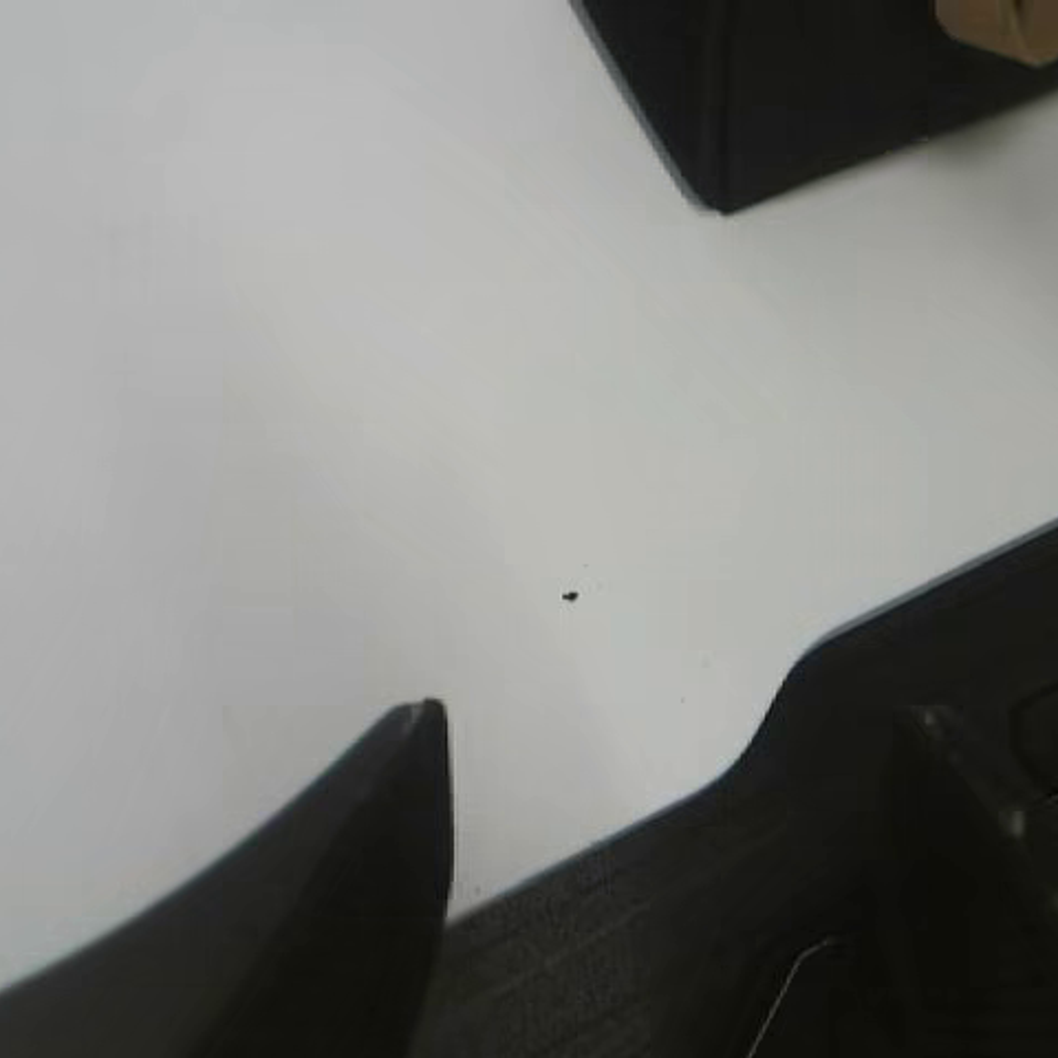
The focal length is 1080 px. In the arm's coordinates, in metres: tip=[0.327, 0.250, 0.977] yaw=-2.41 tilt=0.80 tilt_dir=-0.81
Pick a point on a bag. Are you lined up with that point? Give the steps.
Bag: at (821, 87)
Going straight down, the gripper lands at: (680, 973)
Offset right in the image ≈ 0.049 m
Offset up in the image ≈ 0.260 m
Image right, in the arm's axes = (cos(yaw), sin(yaw)) = (cos(-2.41), sin(-2.41)) = (-0.744, -0.668)
Image up, in the arm's axes = (-sin(yaw), cos(yaw)) = (0.668, -0.744)
Move = offset right · image right + offset up · image up = 0.049 · (-0.744, -0.668) + 0.260 · (0.668, -0.744) = (0.137, -0.226) m
Goal = tip + move = (0.327, 0.250) + (0.137, -0.226) = (0.464, 0.024) m
Length of the move = √(0.137² + (-0.226)²) = 0.264 m
Lined up (within 0.02 m)? 0.264 ≥ 0.02, so no
